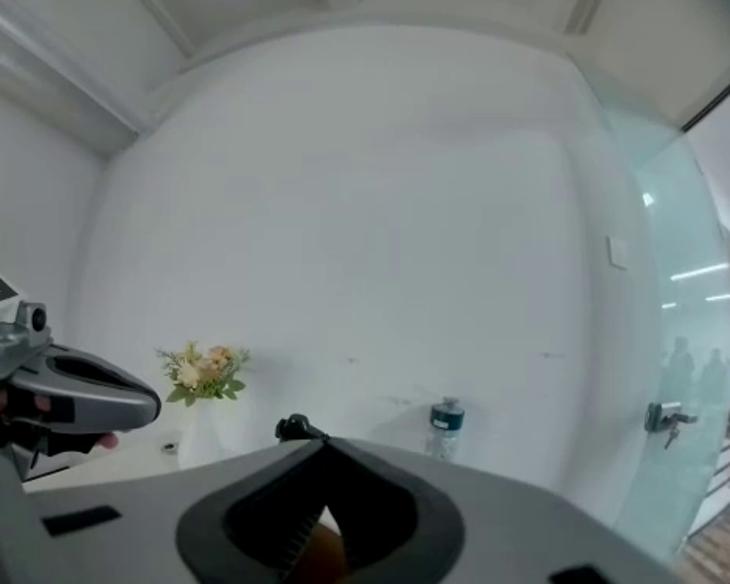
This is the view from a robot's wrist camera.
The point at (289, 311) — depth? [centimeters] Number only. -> 56.1
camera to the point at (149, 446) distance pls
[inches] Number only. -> 15.0
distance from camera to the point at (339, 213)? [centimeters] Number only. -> 60.4
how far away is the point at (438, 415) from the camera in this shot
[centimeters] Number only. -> 44.0
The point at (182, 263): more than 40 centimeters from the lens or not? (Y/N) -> Y.
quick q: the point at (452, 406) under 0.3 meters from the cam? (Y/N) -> N.
